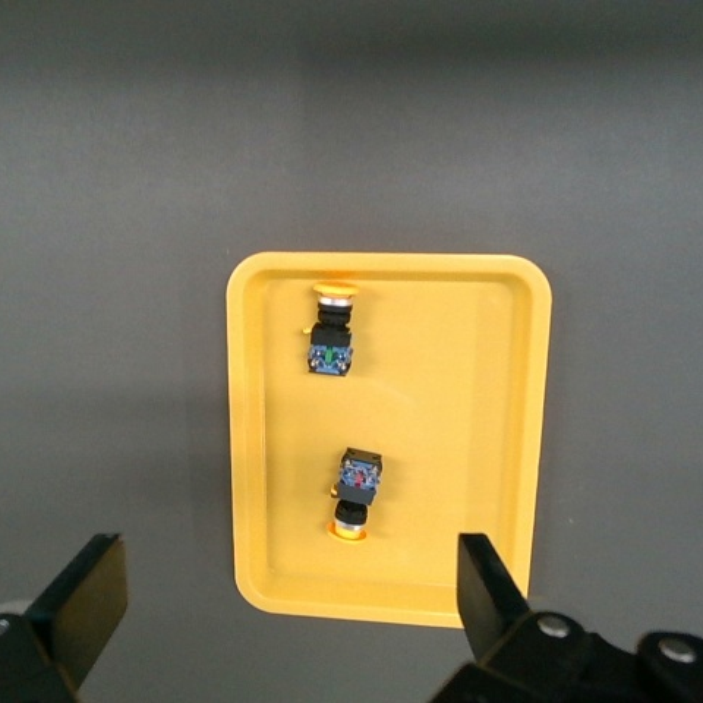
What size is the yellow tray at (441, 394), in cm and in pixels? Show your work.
True size ≈ 33.4 cm
Edge pixels: (383, 620), (389, 254)
Size in the image = √((389 − 383)² + (620 − 254)²) = 366 px
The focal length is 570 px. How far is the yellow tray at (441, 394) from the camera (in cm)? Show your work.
Distance from the camera = focal length × true size ÷ size in the image = 570 × 33.4 ÷ 366 = 52.0 cm
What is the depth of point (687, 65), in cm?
43.3
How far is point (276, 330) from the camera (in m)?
0.510
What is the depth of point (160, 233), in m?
0.511
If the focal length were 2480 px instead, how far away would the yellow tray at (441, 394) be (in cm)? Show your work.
Distance from the camera = focal length × true size ÷ size in the image = 2480 × 33.4 ÷ 366 = 226.3 cm
